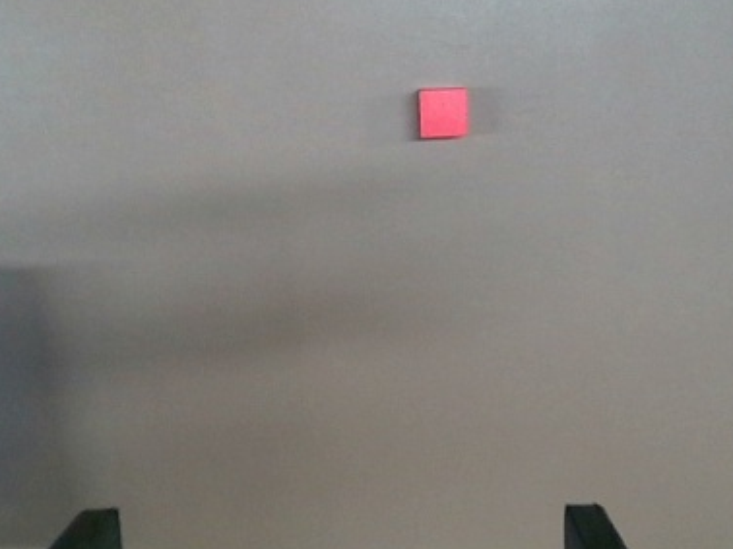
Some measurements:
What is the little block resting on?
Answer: A plain, flat surface
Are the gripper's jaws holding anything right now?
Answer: No, the jaws aren't holding anything.
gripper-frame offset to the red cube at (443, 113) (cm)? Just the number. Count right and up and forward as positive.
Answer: 5.1, 11.1, 41.0
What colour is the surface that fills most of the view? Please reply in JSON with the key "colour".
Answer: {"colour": "grey"}
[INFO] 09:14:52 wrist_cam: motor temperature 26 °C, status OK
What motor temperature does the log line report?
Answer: 26 °C
